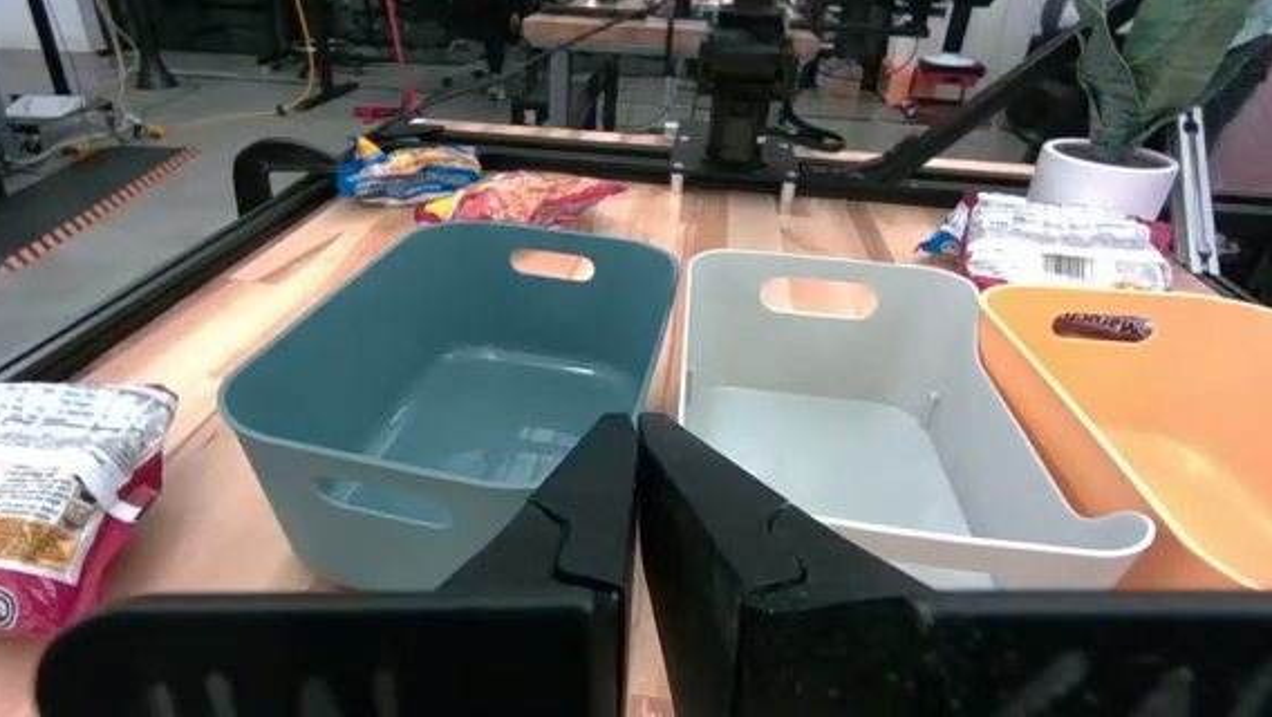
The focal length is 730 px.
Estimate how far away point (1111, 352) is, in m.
0.352
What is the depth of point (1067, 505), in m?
0.245
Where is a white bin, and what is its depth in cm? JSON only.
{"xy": [852, 406], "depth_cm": 39.8}
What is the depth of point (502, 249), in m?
0.406
